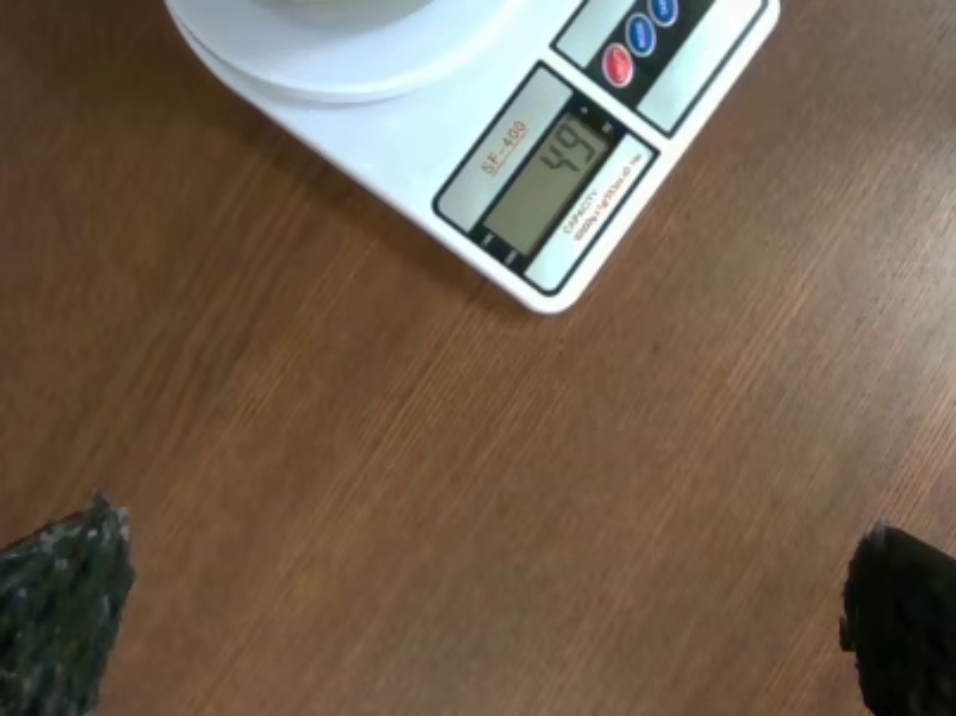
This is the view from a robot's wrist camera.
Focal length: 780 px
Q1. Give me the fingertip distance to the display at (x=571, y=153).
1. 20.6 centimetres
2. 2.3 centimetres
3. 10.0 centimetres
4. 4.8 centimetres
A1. 1

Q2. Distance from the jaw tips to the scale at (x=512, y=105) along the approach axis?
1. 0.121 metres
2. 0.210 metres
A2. 2

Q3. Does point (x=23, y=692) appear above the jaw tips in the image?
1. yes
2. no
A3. 2

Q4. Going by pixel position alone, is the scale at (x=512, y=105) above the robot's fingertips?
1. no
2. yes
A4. 2

